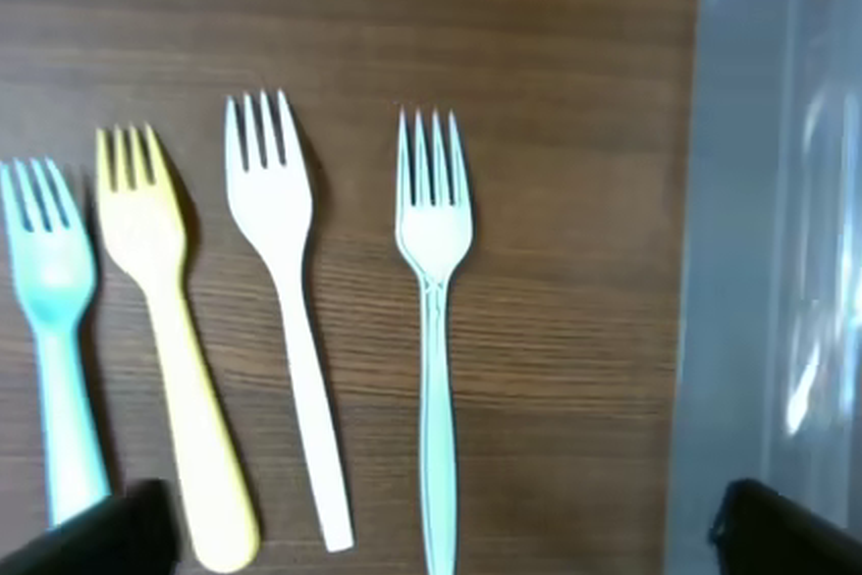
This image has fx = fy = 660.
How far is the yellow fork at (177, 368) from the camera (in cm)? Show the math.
Physical span ≈ 16.1 cm
Opposite edges: (117, 128), (228, 572)
Span in the image = sqrt((228 - 117)^2 + (572 - 128)^2) = 458 px
Distance = focal length * physical span / span in the image = 660 * 16.1 / 458 = 23.2 cm
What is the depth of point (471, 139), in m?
0.250
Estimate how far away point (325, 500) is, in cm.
24.1
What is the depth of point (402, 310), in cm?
24.7
